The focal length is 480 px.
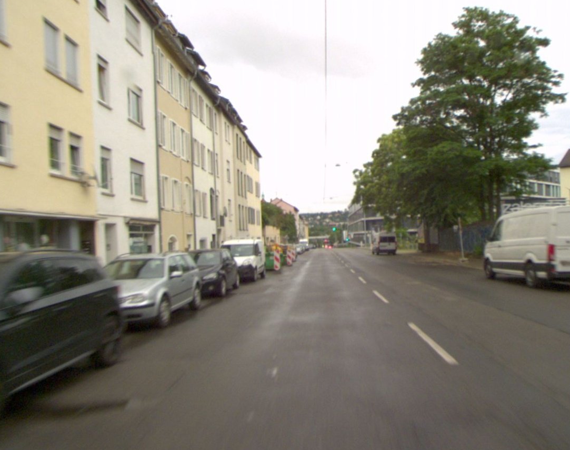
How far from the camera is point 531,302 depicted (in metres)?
11.8

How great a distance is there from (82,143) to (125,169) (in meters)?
3.52

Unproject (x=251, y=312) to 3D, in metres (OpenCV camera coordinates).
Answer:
(-0.76, 2.16, 11.85)

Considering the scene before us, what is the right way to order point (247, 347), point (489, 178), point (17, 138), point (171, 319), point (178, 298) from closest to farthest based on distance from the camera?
point (247, 347)
point (178, 298)
point (171, 319)
point (17, 138)
point (489, 178)

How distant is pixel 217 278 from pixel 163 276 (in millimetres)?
4288

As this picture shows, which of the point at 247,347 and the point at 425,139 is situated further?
the point at 425,139

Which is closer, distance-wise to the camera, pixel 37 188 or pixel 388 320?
pixel 388 320

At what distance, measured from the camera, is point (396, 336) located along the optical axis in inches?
343

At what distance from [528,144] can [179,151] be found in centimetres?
2003

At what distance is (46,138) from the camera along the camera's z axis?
1456 cm

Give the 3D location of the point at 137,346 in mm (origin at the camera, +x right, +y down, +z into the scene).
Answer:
(-2547, 2162, 8666)

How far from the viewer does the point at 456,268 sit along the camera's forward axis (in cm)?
2778

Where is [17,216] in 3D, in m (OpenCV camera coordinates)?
(-6.39, -0.18, 12.30)

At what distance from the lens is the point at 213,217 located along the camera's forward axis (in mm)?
35499

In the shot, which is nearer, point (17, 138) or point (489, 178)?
point (17, 138)

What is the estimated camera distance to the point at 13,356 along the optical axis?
4.63 m

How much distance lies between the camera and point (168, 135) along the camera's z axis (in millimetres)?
26072

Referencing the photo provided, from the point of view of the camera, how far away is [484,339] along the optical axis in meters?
7.87

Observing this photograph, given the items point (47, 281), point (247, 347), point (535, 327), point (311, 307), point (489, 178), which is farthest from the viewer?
point (489, 178)

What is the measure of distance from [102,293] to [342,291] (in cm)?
1212

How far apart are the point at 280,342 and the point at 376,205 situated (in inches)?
1450

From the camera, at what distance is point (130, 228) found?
2015cm

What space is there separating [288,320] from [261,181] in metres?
52.2
